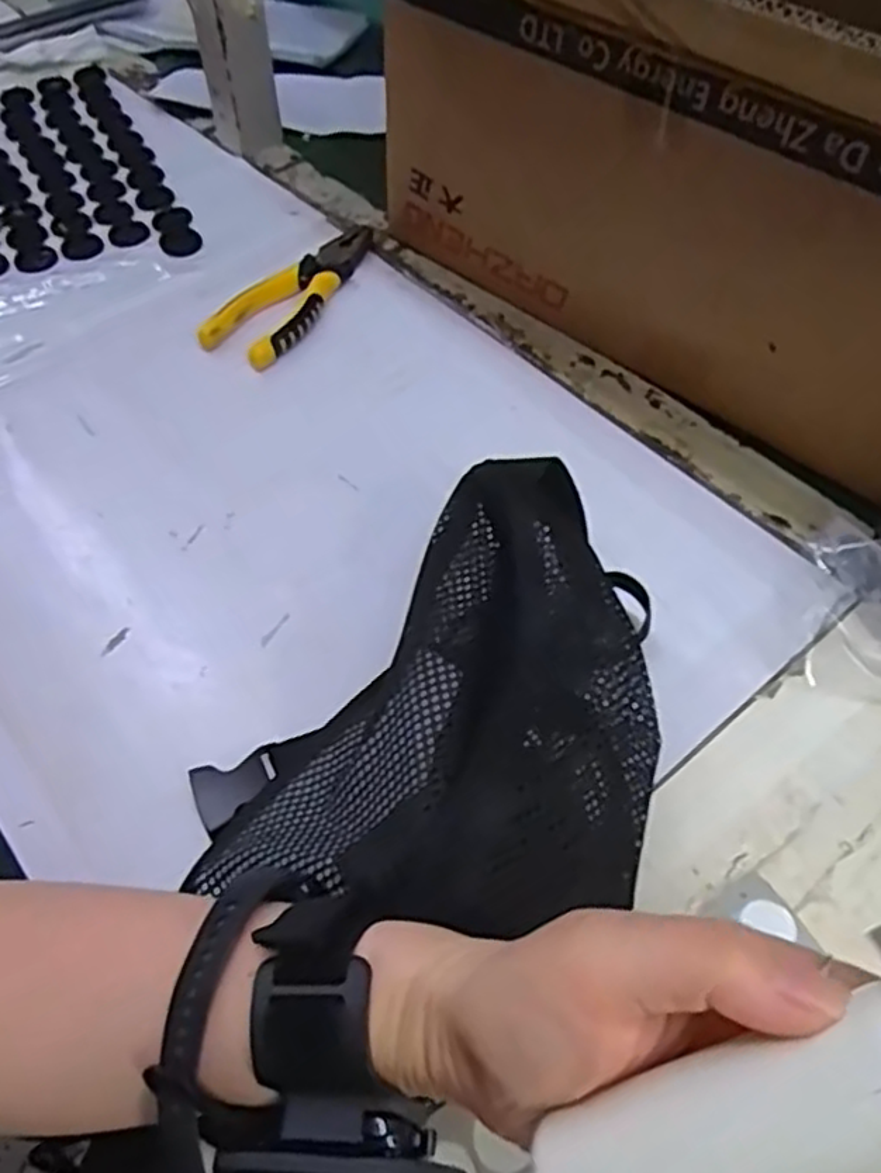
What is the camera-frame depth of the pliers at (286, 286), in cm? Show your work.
Edge pixels: (209, 351), (365, 225)
Real size across the line of sight: about 13.4 cm
Apparent size = sqrt((365 - 209)^2 + (351 - 225)^2) = 201 px
Focal length: about 860 px
Depth = focal length * real size / apparent size = 860 * 13.4 / 201 = 57.3 cm
